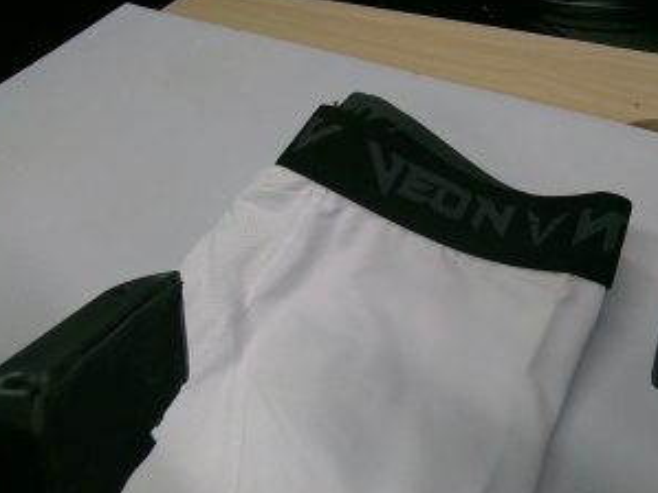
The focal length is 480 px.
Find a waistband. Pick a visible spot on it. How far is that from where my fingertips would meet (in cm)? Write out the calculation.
Where the fingertips would meet: pixel (408, 287), depth ~ 11.2 cm
Waistband: pixel (364, 150), depth ~ 20.9 cm
Ahead = object depth - fingertip depth = 20.9 - 11.2 = 9.7 cm
Right of the fingertips ~ -1.2 cm
Down from the fingertips ~ -5.3 cm
Total distance = sqrt(ahead**2 + right**2 + down**2) = sqrt(9.7**2 + (-1.2)**2 + (-5.3)**2) = 11.1 cm
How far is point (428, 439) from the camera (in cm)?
16.8
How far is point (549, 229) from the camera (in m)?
0.184
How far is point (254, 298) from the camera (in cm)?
22.4
